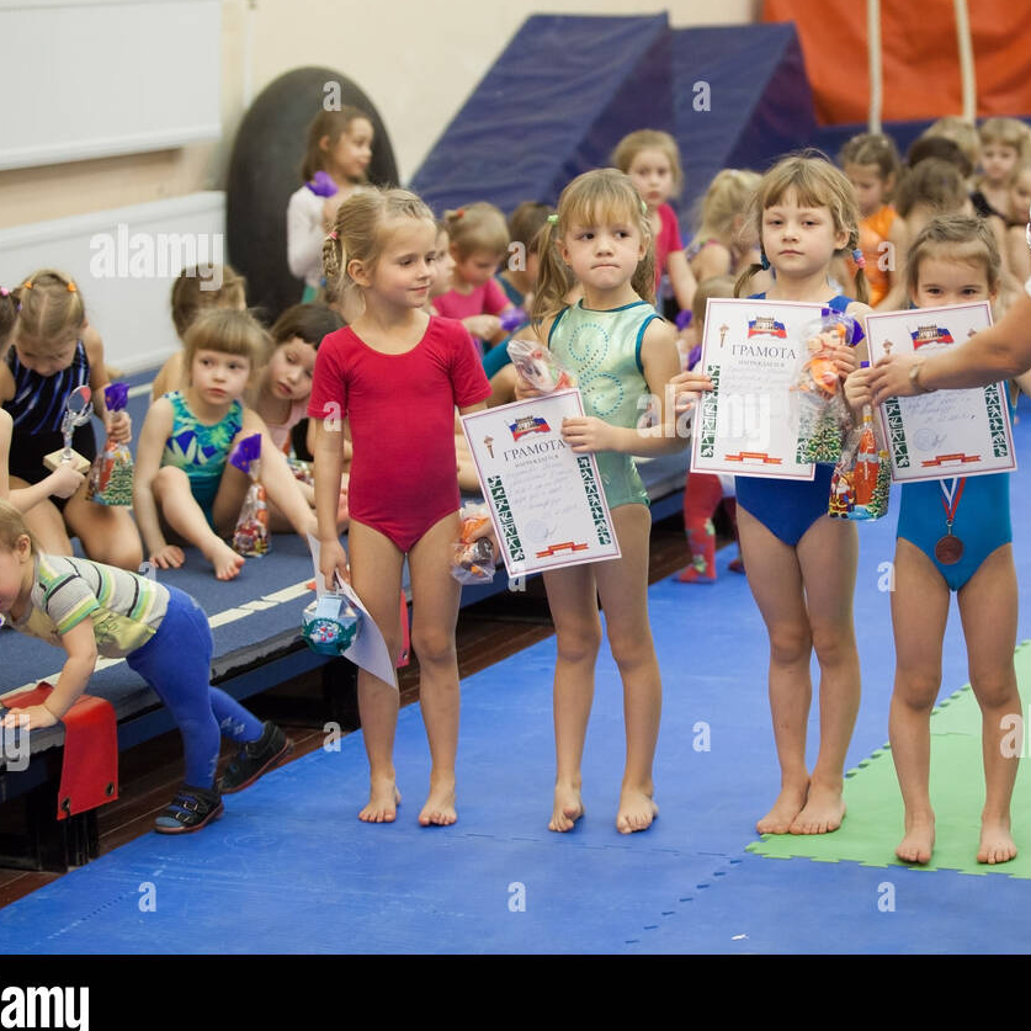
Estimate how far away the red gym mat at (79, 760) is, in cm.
410.2
